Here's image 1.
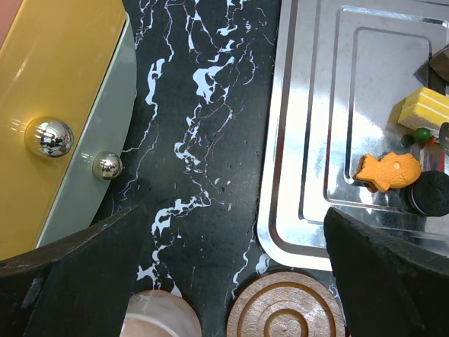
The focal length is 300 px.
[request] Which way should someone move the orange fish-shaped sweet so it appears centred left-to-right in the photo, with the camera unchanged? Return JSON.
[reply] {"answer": "left"}
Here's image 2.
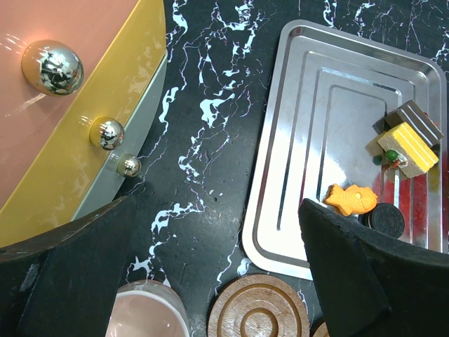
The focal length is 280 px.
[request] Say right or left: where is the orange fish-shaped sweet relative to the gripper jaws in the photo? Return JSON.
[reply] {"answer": "right"}
